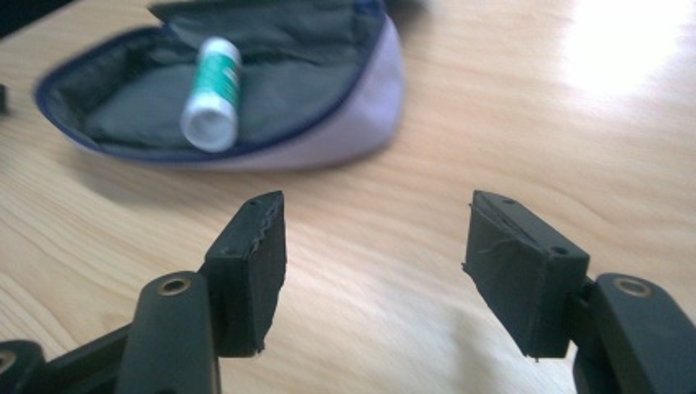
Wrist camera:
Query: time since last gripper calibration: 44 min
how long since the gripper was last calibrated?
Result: 44 min
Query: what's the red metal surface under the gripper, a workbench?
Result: not red metal, it's light wood grain
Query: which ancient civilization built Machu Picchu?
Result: The Inca built Machu Picchu in the 15th century.
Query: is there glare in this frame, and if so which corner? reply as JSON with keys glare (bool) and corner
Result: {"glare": true, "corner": "top right"}
Query: Estimate the distance between the camera and the point at (435,155). [cm] Just the number.
Result: 18.0
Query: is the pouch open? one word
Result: yes
Query: Quick check: how far is the case near (343,135) from the point at (562,155), in cm? Just the number.
Result: 10.2
Query: depth check: the point at (554,158) vs the point at (232,187), which is farther
Result: point at (232,187)
